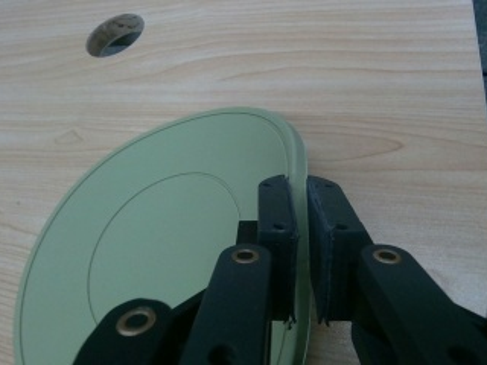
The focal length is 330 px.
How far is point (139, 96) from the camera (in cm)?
21.7
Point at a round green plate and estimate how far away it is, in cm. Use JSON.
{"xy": [136, 234], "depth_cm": 16.1}
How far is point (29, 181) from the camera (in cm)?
20.1
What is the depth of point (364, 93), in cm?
17.8
